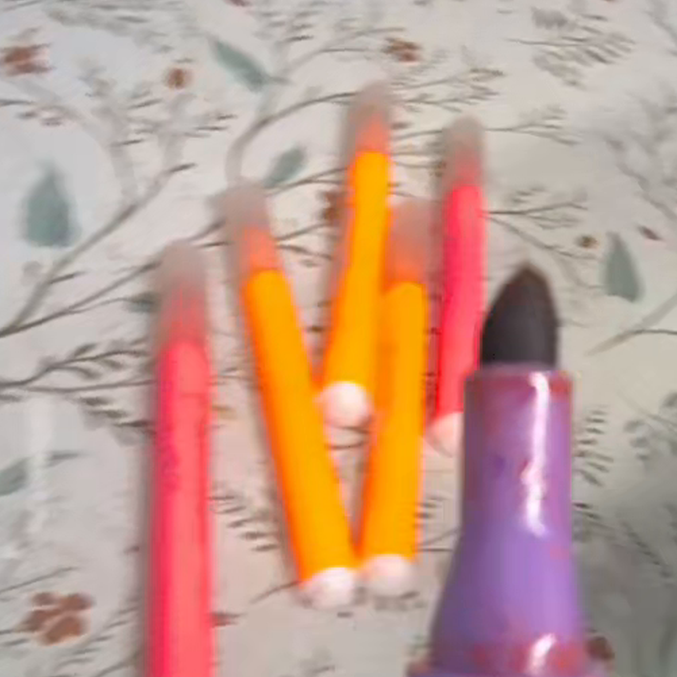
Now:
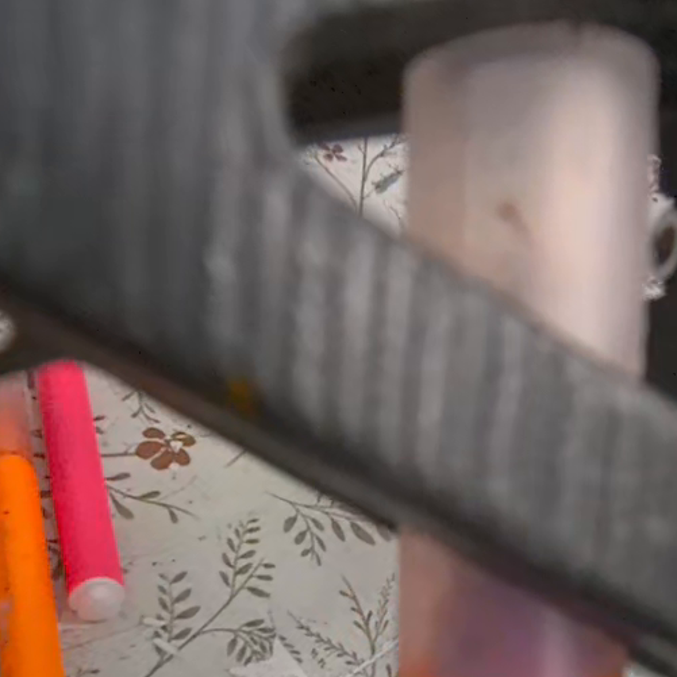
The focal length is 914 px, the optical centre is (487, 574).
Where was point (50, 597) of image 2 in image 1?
[419, 420]
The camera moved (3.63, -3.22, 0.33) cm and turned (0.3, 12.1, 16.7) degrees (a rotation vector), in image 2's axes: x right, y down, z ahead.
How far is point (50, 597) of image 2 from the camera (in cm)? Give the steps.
In image 1: (419, 420)
Lens distortion: small, but non-square pixels can throw off triangulation
Depth by eye ≈ 25.6 cm
